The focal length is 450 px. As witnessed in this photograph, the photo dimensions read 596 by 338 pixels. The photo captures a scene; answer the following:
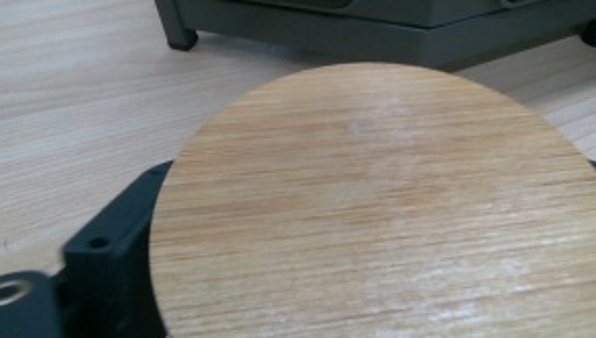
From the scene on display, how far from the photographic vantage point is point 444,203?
0.071 meters

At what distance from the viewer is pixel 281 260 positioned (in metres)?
0.065

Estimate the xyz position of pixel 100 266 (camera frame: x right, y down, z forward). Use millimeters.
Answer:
(-31, 16, 74)

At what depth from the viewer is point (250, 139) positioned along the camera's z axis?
8.1 cm

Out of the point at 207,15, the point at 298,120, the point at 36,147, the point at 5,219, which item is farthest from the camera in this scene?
the point at 207,15

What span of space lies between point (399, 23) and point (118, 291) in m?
0.156

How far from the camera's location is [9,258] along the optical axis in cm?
16.4

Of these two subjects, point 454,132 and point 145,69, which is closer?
point 454,132

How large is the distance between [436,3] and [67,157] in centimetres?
16.8

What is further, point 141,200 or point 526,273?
point 141,200

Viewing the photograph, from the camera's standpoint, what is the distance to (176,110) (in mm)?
216

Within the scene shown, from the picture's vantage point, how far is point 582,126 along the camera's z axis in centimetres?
19.6

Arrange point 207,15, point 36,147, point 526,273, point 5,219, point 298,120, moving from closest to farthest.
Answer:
point 526,273 → point 298,120 → point 5,219 → point 36,147 → point 207,15

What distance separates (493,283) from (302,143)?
3.9 cm

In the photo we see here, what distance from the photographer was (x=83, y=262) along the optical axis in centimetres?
7.4

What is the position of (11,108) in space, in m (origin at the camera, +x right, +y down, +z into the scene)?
(-0.139, -0.030, 0.224)

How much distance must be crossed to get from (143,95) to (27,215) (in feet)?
0.255

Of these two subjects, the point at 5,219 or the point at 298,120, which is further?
the point at 5,219

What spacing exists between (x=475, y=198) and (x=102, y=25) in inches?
10.51

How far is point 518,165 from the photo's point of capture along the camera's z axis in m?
0.076

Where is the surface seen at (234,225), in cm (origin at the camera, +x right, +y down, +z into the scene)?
(-1.0, 0.9, 7.0)

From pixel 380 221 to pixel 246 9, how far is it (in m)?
0.174

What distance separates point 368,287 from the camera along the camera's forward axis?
2.44 inches
